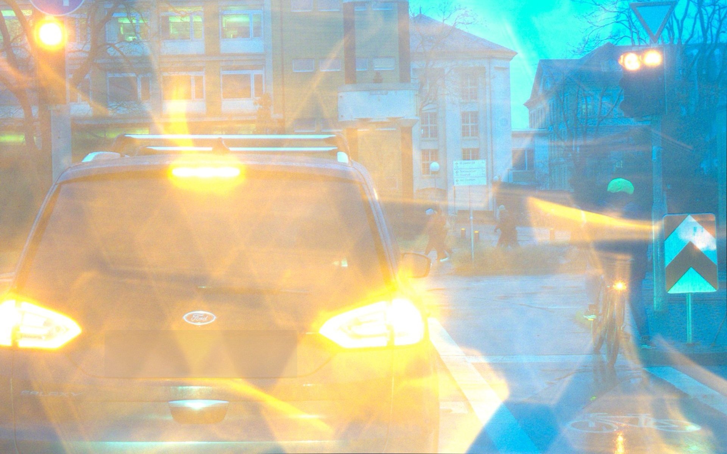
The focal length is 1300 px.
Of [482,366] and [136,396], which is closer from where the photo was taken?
[136,396]

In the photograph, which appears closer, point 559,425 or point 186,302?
point 186,302

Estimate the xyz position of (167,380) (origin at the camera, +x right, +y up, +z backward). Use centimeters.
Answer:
(-71, -57, -473)

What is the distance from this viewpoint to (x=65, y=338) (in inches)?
188

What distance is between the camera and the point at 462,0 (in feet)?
51.4

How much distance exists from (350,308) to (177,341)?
642 millimetres

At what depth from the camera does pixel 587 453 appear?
12.4 m

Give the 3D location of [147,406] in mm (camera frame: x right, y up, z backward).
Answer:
(-769, -658, -4675)

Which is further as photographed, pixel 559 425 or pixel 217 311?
pixel 559 425

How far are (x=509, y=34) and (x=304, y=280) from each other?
1149 cm

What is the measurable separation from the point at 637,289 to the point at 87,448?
794 centimetres

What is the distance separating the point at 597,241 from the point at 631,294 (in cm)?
95

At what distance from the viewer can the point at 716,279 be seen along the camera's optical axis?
1238 centimetres

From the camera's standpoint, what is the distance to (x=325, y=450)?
468 centimetres

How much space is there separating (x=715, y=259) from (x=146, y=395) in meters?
8.71

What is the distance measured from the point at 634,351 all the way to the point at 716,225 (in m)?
1.43

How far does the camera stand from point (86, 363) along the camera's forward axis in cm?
469

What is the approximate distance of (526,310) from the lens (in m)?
12.7

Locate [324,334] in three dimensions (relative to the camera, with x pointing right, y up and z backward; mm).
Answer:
(-135, -407, -4757)

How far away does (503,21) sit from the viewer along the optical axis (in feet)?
51.5

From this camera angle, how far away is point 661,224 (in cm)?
1244
